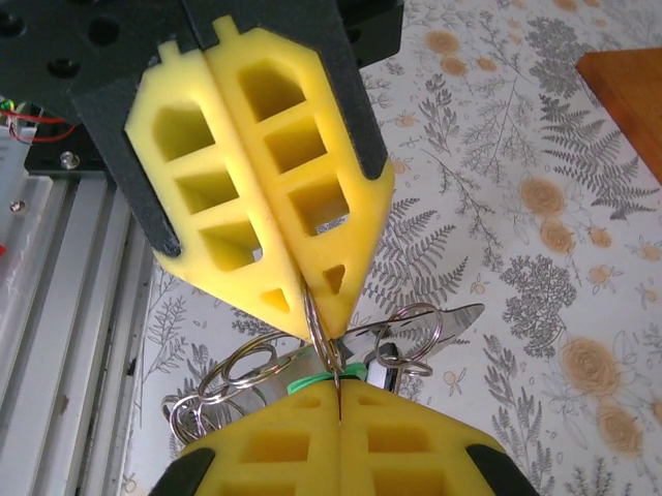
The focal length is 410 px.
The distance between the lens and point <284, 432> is 71 mm.
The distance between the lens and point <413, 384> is 267 mm.
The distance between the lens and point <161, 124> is 78 mm.
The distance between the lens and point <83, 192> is 315 mm.
